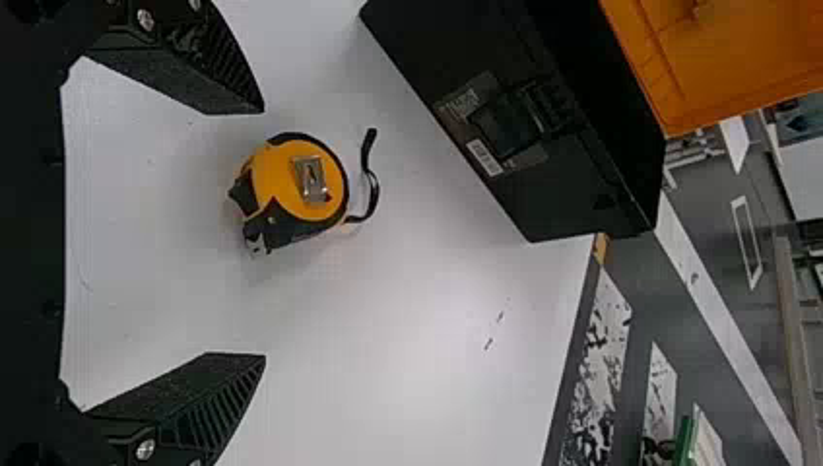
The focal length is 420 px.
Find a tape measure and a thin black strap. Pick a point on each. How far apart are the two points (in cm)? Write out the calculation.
Tape measure: at (290, 193), depth ≈ 27.9 cm
Thin black strap: at (352, 218), depth ≈ 33.4 cm
Difference across the image ≈ 3.6 cm
Depth difference = 33.4 - 27.9 = 5.5 cm
Straight-line distance = √(difference across the image² + depth difference²) = √(3.6² + 5.5²) = 6.6 cm
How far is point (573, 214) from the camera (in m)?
0.458
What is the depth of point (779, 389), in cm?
487.5
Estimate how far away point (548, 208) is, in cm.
47.1
